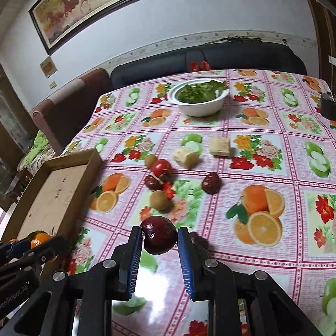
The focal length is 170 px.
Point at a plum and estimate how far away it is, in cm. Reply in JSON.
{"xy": [158, 238], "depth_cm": 11.7}
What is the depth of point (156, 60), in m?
1.208
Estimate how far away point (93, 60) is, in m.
1.467
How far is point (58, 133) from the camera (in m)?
1.212
